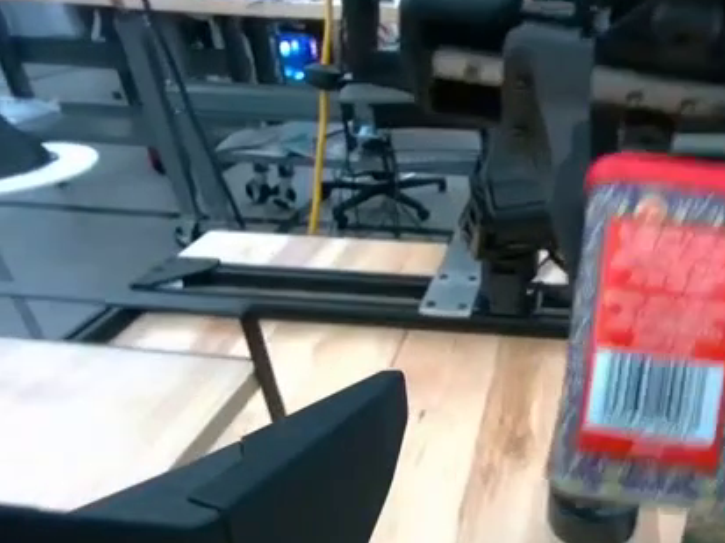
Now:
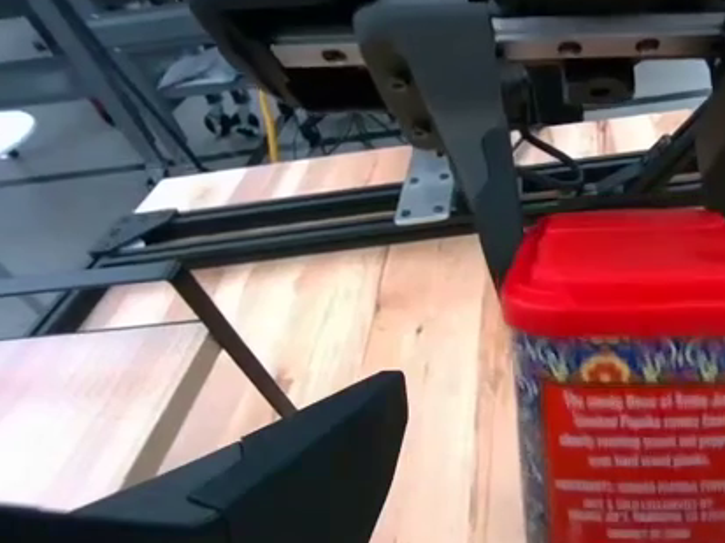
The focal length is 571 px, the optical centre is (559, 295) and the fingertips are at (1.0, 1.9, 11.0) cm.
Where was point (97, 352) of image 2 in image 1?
[138, 371]
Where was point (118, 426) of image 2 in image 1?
[147, 450]
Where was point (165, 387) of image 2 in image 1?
[198, 421]
